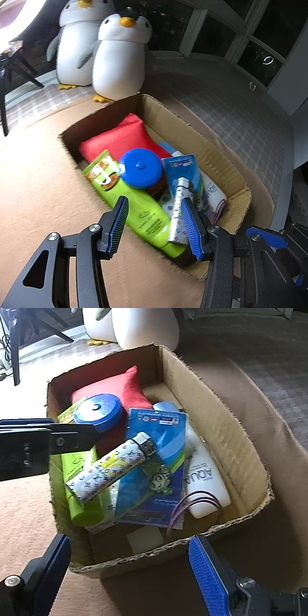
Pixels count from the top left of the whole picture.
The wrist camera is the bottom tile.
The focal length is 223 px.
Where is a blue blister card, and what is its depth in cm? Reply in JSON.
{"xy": [157, 461], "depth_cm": 19.3}
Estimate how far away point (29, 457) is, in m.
0.082
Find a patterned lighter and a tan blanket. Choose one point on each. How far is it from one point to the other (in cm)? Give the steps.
Patterned lighter: pixel (111, 471), depth ~ 16.9 cm
Tan blanket: pixel (164, 607), depth ~ 17.1 cm
Offset across the image ~ 12.6 cm
Depth offset = 17.1 - 16.9 = 0.2 cm
Total distance = sqrt(offset across the image**2 + depth offset**2) = sqrt(12.6**2 + 0.2**2) = 12.6 cm
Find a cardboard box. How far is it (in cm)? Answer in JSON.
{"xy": [232, 443], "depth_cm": 19.3}
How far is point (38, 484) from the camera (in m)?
0.263
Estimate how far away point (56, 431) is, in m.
0.122
